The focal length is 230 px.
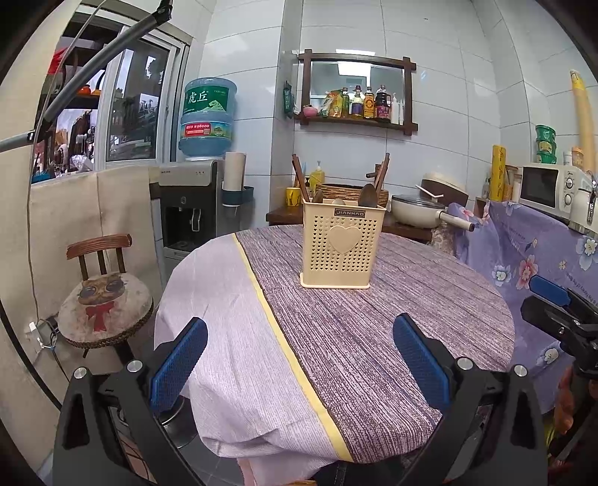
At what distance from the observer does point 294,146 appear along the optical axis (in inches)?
54.13

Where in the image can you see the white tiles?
[449, 67]

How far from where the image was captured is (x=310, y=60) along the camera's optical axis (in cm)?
112.3

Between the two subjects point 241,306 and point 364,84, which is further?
point 364,84

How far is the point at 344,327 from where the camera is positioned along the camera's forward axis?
1.013 ft

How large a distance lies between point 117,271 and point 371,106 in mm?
1514

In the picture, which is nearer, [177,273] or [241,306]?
[241,306]

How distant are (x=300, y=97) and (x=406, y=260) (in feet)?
4.091

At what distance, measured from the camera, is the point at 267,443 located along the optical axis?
0.159 meters

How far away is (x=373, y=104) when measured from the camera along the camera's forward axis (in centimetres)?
111.1

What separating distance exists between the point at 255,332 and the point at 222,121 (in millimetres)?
946

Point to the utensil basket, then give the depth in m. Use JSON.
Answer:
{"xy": [342, 249], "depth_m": 0.390}

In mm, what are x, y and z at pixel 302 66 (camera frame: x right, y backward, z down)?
(21, -1156, -1221)

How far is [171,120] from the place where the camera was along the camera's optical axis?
91.2 centimetres

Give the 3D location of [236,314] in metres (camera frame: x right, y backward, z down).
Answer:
(-0.093, -0.320, 0.094)

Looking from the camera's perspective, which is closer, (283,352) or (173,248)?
(283,352)

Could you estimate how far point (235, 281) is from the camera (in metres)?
0.414

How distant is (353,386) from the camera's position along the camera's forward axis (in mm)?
208

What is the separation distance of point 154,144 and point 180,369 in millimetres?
1192
